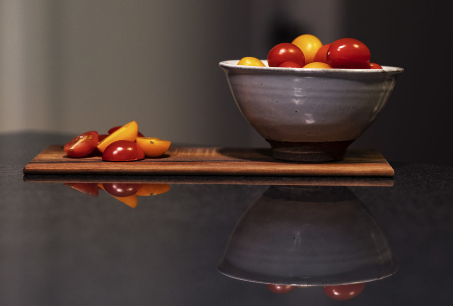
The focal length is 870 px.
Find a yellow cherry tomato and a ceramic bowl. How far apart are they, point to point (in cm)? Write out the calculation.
Yellow cherry tomato: pixel (120, 135), depth ≈ 65.5 cm
Ceramic bowl: pixel (309, 106), depth ≈ 61.0 cm
Gap across the image ≈ 13.9 cm
Depth gap = 65.5 - 61.0 = 4.5 cm
Straight-line distance = √(gap across the image² + depth gap²) = √(13.9² + 4.5²) = 14.6 cm
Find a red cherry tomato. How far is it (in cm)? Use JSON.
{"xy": [123, 151], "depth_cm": 63.3}
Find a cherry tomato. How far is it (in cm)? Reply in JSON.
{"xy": [348, 54], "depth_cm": 61.1}
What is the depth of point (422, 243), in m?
0.454
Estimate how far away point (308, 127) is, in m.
0.621
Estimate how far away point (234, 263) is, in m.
0.429
